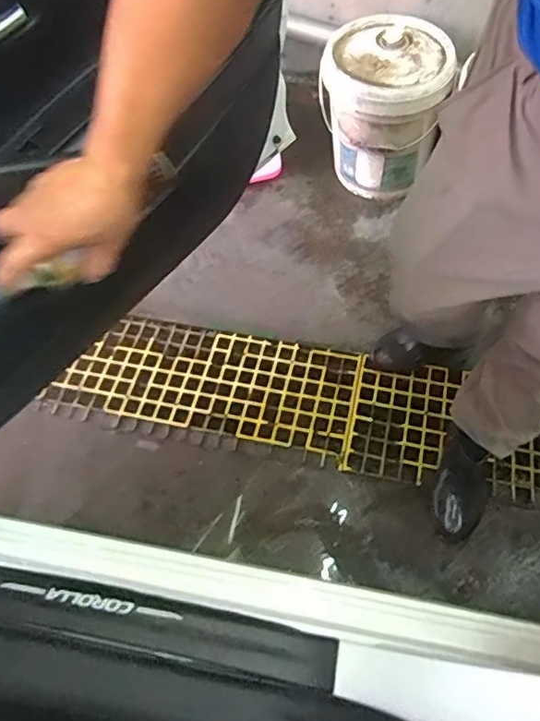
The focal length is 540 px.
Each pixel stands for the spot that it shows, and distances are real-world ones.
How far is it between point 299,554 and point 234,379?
15.72 inches

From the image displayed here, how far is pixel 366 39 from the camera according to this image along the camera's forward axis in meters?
1.22

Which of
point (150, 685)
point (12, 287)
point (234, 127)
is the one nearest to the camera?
point (12, 287)

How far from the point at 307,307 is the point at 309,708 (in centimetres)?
85.5

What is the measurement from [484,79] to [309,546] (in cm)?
87.4

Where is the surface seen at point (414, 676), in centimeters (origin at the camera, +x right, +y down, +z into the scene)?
(15.6, 32.9, 60.4)

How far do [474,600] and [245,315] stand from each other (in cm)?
76.9

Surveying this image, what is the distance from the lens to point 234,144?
0.88 metres

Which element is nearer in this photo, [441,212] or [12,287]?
[12,287]

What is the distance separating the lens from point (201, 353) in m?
1.30

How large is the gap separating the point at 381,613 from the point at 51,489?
0.70m

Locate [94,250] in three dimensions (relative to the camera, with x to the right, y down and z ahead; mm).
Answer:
(-157, -102, 501)

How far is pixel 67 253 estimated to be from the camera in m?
0.50

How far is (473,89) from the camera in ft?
1.55

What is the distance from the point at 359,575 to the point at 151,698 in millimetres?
460

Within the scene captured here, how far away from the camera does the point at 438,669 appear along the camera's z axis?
0.59 m

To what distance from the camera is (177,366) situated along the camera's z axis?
4.236ft

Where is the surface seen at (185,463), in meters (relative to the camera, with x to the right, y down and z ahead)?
(-0.172, 0.209, 1.196)

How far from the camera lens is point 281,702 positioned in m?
0.67

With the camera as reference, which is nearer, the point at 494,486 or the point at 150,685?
the point at 150,685

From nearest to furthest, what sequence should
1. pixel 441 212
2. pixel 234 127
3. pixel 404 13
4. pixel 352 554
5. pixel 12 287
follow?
pixel 12 287
pixel 441 212
pixel 234 127
pixel 352 554
pixel 404 13

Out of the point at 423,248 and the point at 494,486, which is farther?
the point at 494,486

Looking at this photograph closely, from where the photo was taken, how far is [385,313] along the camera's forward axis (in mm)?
1294
